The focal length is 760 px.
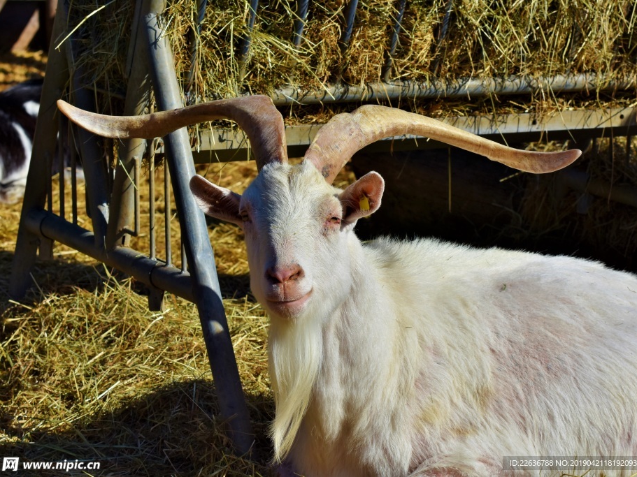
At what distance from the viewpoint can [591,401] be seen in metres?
3.42

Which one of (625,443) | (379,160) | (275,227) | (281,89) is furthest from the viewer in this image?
(379,160)

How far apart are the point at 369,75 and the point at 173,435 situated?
223 cm

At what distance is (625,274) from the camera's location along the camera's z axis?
4053mm

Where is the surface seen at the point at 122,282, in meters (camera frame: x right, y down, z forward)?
(-1.36, 0.31, 5.23)

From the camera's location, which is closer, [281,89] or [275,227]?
[275,227]

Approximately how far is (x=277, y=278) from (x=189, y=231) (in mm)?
1173

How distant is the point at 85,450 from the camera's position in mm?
3792

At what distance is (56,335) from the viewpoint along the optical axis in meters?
4.61

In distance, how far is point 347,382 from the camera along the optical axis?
10.3 feet

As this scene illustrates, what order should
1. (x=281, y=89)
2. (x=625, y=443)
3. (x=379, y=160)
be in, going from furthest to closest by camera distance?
(x=379, y=160) → (x=281, y=89) → (x=625, y=443)

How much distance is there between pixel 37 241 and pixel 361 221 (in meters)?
2.89

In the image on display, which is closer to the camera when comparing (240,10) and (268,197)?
(268,197)

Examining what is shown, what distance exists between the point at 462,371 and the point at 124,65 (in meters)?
2.44

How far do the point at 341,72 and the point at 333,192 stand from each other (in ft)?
4.85

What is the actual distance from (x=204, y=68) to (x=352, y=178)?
4079 mm

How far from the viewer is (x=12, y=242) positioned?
267 inches

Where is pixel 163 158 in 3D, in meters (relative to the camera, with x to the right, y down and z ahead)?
(-0.92, -0.48, 4.47)

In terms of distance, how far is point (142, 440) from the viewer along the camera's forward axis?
12.6 feet

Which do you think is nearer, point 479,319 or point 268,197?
point 268,197

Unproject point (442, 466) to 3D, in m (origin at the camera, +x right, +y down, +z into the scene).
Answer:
(0.51, 0.93, 3.09)

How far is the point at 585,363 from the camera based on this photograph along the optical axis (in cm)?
346

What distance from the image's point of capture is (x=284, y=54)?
410cm
